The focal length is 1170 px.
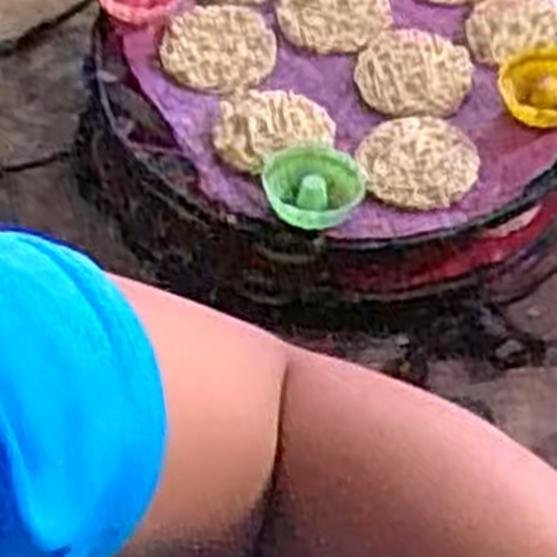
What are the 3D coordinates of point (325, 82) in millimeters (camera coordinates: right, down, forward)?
(32, -134, 804)

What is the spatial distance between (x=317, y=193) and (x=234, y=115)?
89 millimetres

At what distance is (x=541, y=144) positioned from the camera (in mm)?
760

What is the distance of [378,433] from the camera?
33.8 centimetres

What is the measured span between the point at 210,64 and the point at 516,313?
26.6cm

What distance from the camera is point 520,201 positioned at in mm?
744

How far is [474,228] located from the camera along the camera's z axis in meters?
0.737

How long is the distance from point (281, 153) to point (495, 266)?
0.516 feet

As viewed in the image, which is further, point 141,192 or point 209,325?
point 141,192

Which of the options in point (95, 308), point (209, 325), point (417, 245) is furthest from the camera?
point (417, 245)

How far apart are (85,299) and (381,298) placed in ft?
1.576

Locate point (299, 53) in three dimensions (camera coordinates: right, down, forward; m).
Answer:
(0.015, -0.156, 0.821)

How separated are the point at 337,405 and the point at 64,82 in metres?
0.574

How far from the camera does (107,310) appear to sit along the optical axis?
31.1 centimetres

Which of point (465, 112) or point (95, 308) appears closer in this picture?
point (95, 308)

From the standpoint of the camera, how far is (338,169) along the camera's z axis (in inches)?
29.40

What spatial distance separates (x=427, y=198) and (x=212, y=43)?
192 millimetres

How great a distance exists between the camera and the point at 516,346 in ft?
2.484

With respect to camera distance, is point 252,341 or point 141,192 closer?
point 252,341

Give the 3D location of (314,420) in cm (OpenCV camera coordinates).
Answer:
(1.1, 4.3, 34.9)

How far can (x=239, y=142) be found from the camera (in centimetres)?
75.2

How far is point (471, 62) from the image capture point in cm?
80.9

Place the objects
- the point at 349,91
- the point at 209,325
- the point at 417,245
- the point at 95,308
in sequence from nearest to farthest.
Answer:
the point at 95,308, the point at 209,325, the point at 417,245, the point at 349,91
